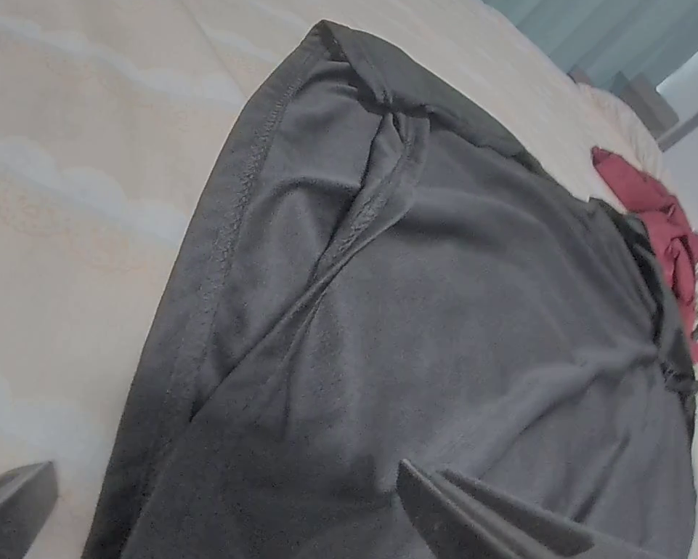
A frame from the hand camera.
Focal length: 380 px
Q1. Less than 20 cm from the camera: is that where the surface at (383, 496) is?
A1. yep

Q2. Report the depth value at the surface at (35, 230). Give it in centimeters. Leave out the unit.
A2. 9.0

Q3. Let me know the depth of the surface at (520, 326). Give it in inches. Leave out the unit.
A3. 8.5

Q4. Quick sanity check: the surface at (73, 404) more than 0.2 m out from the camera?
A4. nope

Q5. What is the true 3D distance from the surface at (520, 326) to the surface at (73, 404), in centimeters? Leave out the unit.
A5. 21.8

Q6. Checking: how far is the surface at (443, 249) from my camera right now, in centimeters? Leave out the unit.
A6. 19.9

